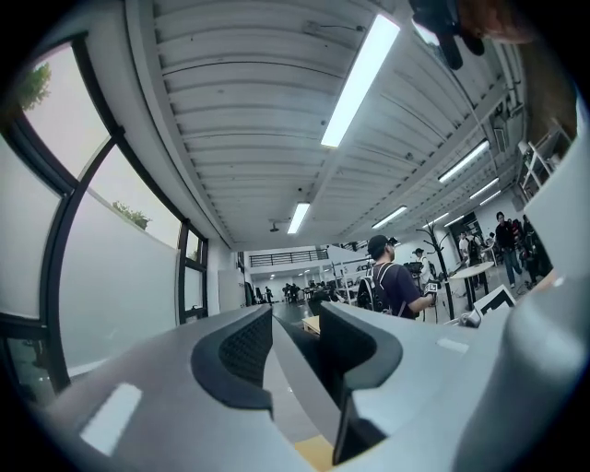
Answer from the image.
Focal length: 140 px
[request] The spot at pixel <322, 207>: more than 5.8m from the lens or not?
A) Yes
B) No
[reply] B
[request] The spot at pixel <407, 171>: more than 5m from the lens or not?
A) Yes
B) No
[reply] B
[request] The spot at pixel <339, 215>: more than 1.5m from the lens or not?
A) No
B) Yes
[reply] B
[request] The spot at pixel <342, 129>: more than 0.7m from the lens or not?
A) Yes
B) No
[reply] A
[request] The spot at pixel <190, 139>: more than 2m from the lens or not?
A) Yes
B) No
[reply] B
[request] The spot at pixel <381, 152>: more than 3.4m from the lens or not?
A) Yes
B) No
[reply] B
